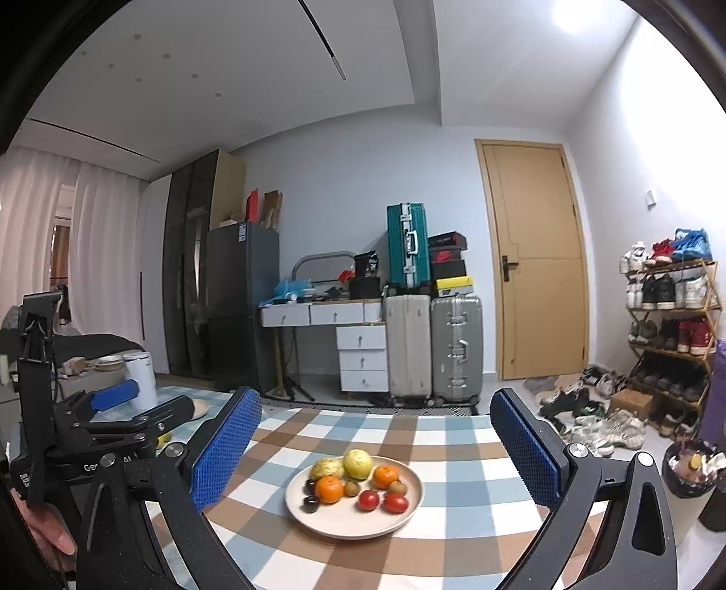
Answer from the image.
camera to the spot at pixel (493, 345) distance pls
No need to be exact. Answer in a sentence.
From the viewpoint of this photo, the spot at pixel (493, 345) is 2.46 m away.
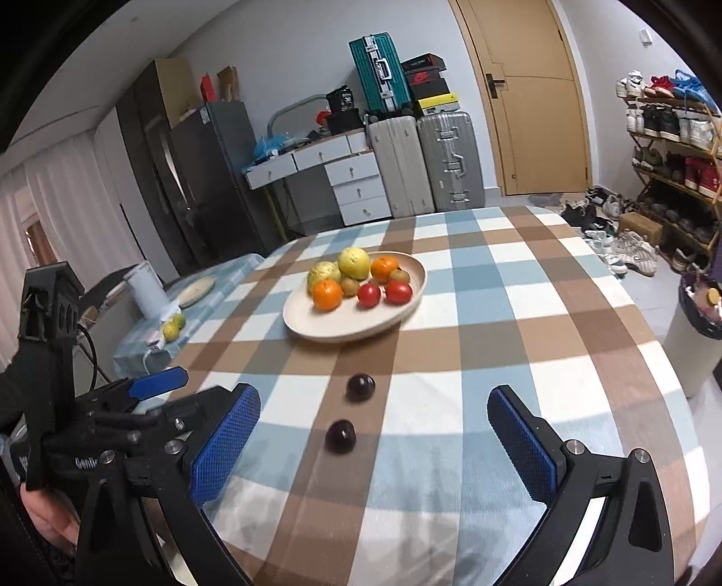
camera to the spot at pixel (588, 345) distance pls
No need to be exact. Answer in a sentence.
From the viewpoint of this photo, the spot at pixel (588, 345) is 0.22 m away.
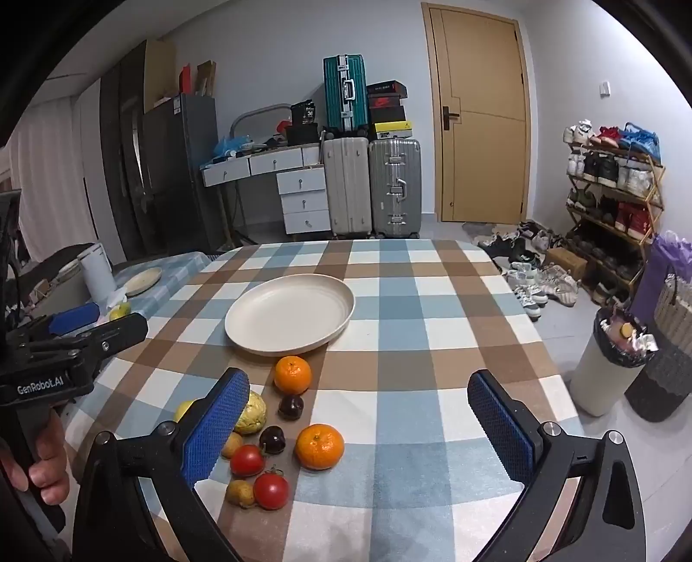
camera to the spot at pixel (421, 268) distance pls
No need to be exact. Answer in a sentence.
From the viewpoint of this photo, the spot at pixel (421, 268) is 0.54 m away.
